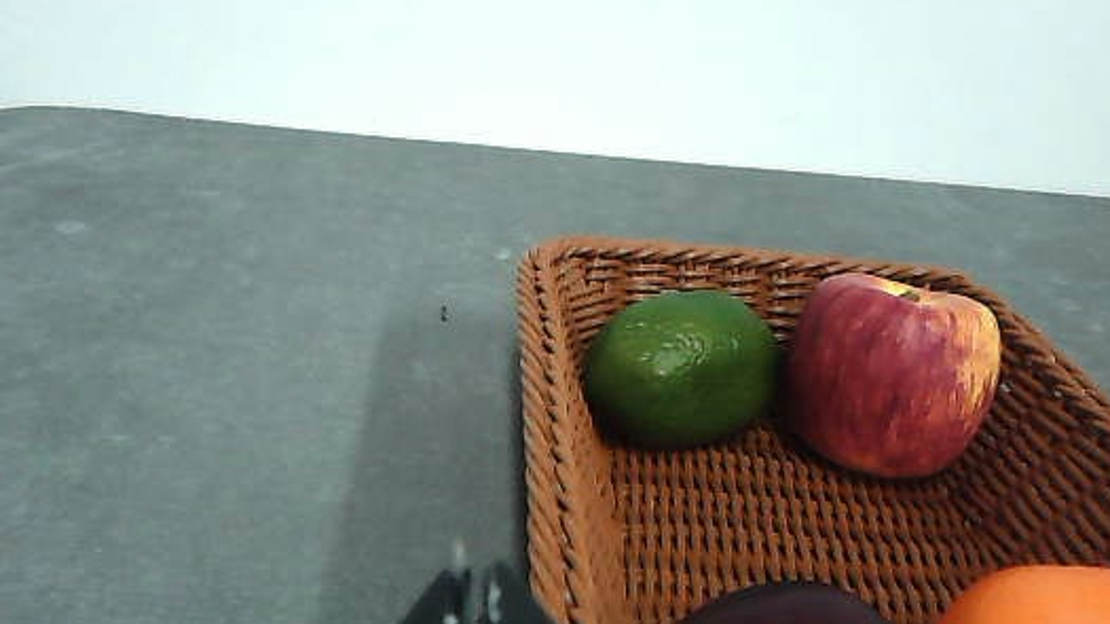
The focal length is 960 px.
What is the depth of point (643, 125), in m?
0.718
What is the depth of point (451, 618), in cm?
11.0
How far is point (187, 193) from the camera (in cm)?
59.2
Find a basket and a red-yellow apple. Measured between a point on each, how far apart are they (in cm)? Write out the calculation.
Basket: pixel (637, 534), depth: about 32.3 cm
Red-yellow apple: pixel (895, 364), depth: about 32.7 cm
Difference in the image plane: about 10.5 cm
Depth difference = 32.7 - 32.3 = 0.4 cm
Total distance = sqrt(difference in the image plane^2 + depth difference^2) = sqrt(10.5^2 + 0.4^2) = 10.5 cm
